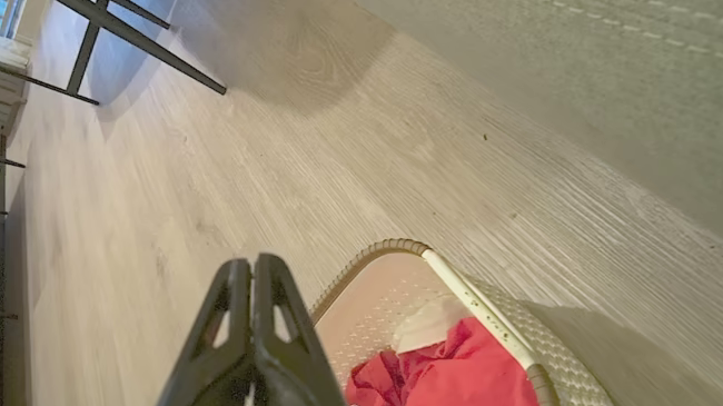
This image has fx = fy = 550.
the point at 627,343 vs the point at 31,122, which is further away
point at 31,122
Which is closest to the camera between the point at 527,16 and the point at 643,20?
point at 643,20
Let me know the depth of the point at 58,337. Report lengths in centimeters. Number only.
148.4
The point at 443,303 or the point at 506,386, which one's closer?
point at 506,386
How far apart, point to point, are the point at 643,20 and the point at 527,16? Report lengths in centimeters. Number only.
4.5
